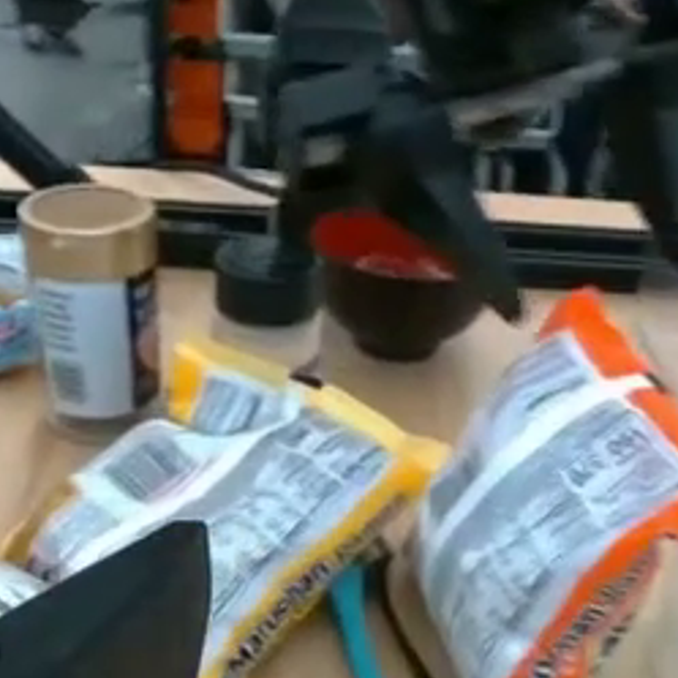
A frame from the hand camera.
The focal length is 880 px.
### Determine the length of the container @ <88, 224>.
112 millimeters

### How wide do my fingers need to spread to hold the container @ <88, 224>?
52 millimeters

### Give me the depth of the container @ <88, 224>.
374 millimeters

